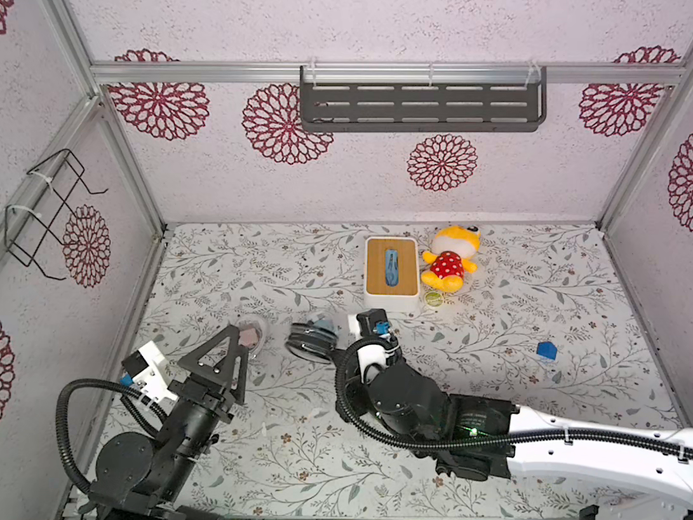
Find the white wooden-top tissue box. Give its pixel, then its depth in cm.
(392, 263), 111.1 cm
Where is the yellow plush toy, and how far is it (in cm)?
(450, 259), 108.4 cm
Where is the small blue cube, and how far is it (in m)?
(546, 348), 1.004 m
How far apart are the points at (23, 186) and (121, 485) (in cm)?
57.2
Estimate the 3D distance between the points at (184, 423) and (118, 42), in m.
0.757
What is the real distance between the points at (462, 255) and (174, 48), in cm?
74.1
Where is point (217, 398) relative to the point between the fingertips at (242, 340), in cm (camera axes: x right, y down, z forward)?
-0.7, 5.5, -8.8
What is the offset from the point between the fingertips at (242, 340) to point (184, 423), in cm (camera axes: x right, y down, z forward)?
-4.9, 8.6, -7.8
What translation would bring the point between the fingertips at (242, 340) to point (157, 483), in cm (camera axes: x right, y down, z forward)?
-5.5, 13.1, -13.8
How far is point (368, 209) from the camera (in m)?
1.260
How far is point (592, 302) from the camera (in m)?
1.087
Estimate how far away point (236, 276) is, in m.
1.132
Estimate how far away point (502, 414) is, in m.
0.516
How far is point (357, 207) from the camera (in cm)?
124.5
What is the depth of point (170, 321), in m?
1.055
